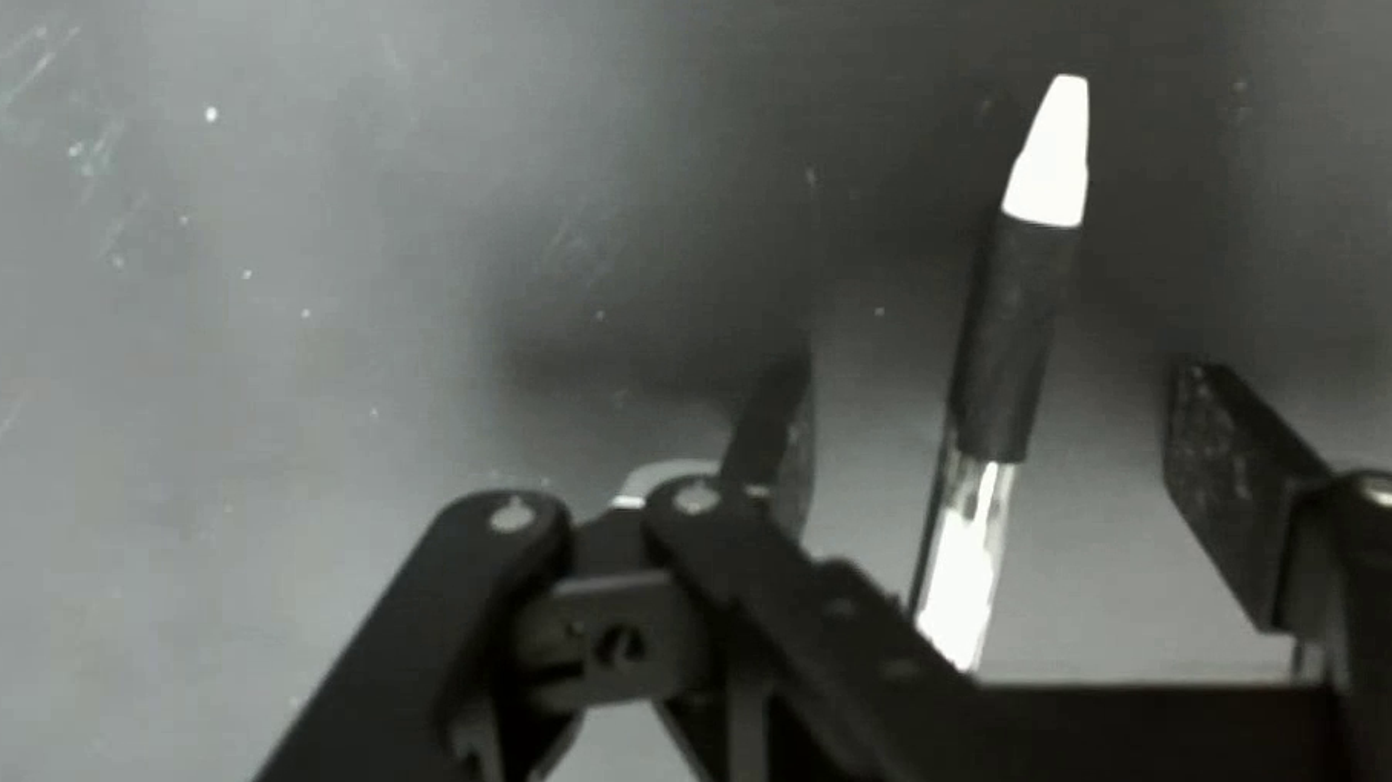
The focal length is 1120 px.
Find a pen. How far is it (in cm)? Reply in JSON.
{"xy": [1014, 344], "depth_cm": 15.9}
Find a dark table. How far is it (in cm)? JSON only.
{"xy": [158, 600], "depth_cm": 16.8}
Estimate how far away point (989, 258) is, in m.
0.159
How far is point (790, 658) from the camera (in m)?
0.094
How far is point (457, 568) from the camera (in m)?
0.108
